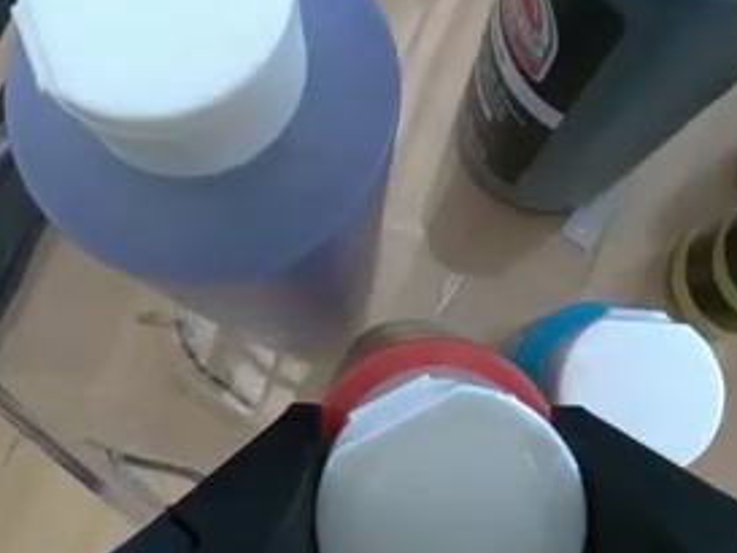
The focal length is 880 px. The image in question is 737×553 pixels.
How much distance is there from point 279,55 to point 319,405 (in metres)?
0.042

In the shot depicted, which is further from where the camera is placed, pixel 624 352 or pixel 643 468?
pixel 624 352

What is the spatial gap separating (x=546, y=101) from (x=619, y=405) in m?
0.063

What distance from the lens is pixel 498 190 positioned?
0.779ft

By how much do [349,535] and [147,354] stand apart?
0.168 meters

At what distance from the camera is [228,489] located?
0.079 m

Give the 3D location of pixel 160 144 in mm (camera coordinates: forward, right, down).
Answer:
(87, -21, -13)

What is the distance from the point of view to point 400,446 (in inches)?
3.30

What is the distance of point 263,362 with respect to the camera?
24.0 cm

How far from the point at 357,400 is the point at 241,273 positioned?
22 mm

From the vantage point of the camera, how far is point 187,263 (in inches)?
4.09

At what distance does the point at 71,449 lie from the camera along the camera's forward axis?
237 millimetres

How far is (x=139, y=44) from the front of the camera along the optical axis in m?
0.080

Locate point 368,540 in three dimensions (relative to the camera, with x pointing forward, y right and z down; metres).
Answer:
(0.083, 0.000, 0.025)

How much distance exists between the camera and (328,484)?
0.084 metres

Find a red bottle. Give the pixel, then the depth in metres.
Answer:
[430, 373], 0.092 metres

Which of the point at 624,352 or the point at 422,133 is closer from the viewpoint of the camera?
the point at 624,352
